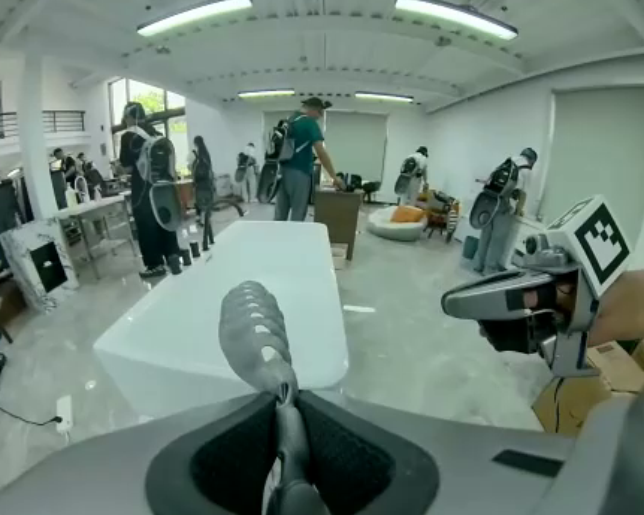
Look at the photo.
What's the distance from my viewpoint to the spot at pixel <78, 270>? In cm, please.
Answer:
Roughly 180.8 centimeters
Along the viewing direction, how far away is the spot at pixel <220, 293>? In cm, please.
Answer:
Roughly 80.8 centimeters
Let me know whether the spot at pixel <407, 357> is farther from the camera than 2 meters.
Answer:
No
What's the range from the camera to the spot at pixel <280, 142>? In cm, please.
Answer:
Roughly 217.7 centimeters
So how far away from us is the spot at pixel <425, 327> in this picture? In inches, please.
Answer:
Roughly 64.1 inches
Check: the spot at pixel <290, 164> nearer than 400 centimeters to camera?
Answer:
Yes
